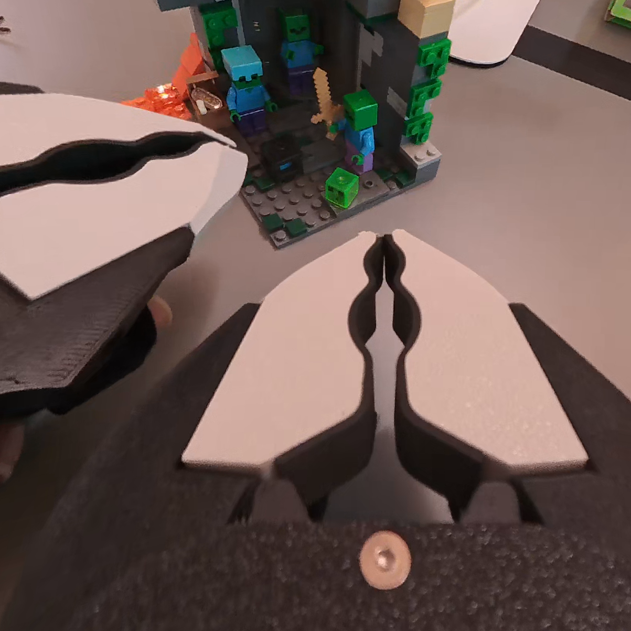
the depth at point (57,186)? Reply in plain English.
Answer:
Point (57,186) lies at roughly 111 millimeters from the camera.
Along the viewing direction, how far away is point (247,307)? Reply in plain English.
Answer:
The z-distance from the camera to point (247,307) is 99 millimeters.
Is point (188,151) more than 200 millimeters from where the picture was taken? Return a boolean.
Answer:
false
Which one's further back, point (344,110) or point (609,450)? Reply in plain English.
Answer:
Comparing point (344,110) with point (609,450), the object at greater depth is point (344,110).
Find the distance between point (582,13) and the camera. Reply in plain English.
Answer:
The z-distance from the camera to point (582,13) is 287 millimeters.
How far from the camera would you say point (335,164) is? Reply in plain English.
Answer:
Seen from the camera, point (335,164) lies at a depth of 218 millimeters.
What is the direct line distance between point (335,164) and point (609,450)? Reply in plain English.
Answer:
From point (335,164) to point (609,450) it is 190 millimeters.
